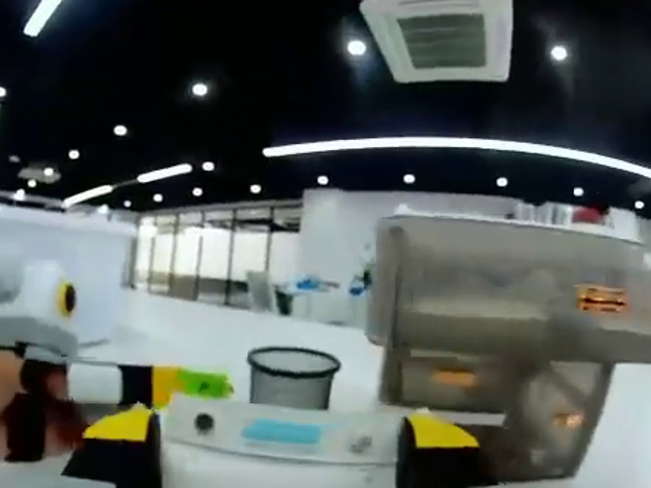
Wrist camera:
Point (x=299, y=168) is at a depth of 472 cm.
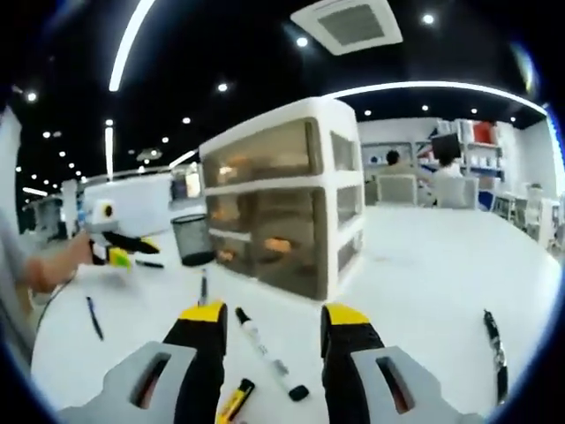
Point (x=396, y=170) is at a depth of 178 cm.
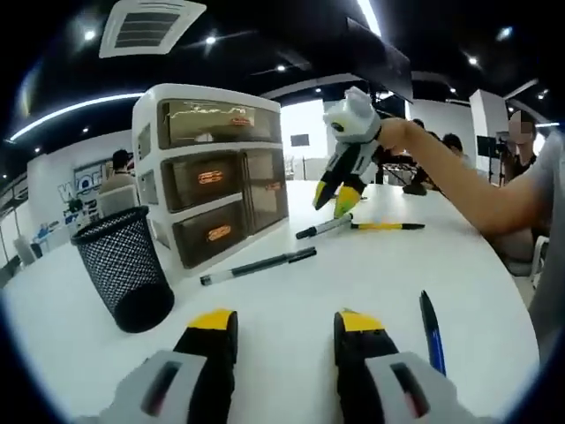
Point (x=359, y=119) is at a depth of 22 cm.
